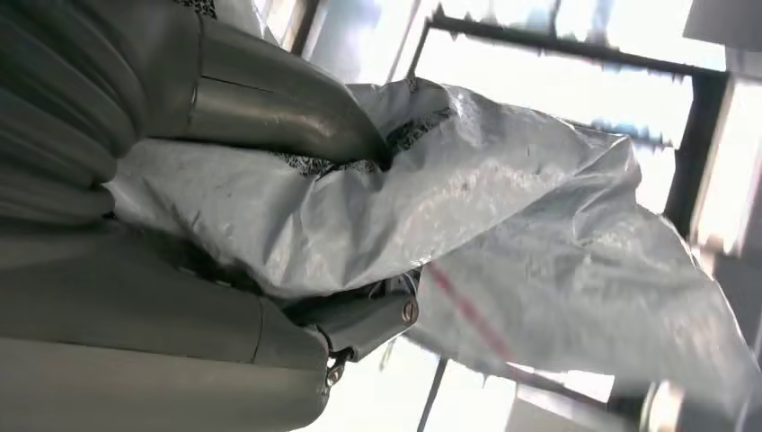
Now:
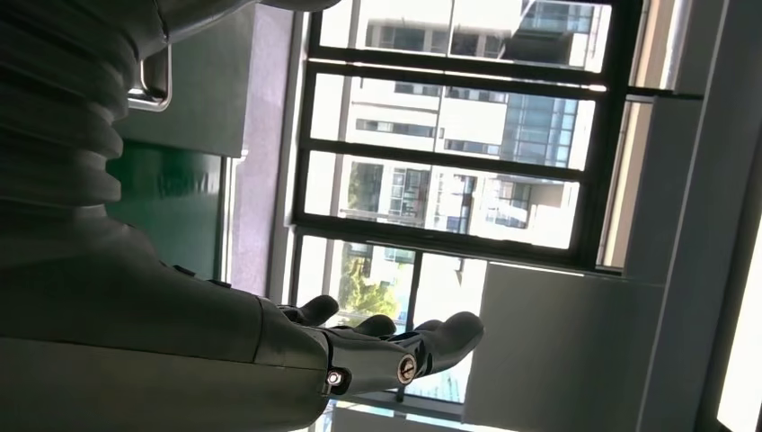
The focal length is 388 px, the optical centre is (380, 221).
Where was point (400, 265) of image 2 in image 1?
[427, 353]
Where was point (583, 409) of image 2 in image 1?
out of view
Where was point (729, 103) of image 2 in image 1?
out of view
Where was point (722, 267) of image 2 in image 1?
out of view
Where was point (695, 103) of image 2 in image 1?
out of view
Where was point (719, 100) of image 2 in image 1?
out of view
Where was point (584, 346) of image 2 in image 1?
out of view
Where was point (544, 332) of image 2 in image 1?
out of view
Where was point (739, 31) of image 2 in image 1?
out of view
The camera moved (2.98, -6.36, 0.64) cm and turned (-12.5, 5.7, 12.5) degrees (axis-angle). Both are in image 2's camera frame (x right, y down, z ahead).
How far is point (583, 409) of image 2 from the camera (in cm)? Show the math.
In image 1: out of view, so can't triangulate
Estimated depth ≈ 216.0 cm
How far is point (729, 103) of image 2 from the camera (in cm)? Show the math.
In image 1: out of view, so can't triangulate
Estimated depth ≈ 178.1 cm
